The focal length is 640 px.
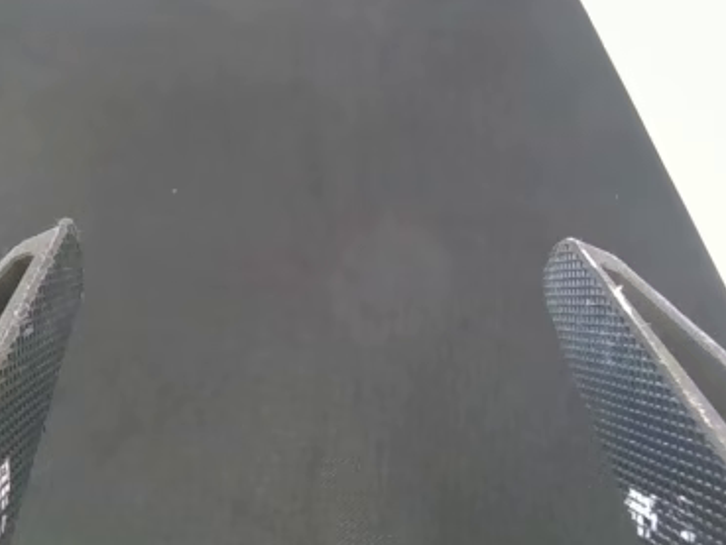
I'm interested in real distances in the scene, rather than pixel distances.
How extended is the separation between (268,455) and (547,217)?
0.25m

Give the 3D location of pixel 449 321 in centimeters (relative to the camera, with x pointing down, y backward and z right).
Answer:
(2.8, -37.9, 4.8)

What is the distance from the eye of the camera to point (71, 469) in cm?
29.1

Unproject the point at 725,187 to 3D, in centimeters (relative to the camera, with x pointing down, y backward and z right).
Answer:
(-6.0, -49.4, 25.4)

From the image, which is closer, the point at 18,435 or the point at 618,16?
the point at 18,435

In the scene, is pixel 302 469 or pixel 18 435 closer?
pixel 18 435

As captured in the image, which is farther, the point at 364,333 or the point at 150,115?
the point at 150,115

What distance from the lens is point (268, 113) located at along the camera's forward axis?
1.527 feet

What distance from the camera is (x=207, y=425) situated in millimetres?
316

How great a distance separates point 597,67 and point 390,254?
0.28 m

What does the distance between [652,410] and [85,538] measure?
25.9cm

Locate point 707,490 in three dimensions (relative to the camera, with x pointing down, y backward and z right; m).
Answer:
(0.030, -0.093, 0.046)

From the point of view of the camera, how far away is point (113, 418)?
1.014ft

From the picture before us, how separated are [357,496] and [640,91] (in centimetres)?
42.1

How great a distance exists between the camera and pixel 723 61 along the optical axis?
0.59 m

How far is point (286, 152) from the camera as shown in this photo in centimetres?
44.2

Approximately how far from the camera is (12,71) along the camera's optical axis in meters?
0.45

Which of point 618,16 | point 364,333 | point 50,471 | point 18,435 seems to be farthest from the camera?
point 618,16

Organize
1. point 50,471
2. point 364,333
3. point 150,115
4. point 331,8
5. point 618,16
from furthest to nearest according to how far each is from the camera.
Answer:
point 618,16
point 331,8
point 150,115
point 364,333
point 50,471

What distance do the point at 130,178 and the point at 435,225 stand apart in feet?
0.66

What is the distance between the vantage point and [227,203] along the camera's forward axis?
16.01 inches

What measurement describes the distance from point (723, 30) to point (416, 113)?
312mm

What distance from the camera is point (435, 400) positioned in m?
0.35
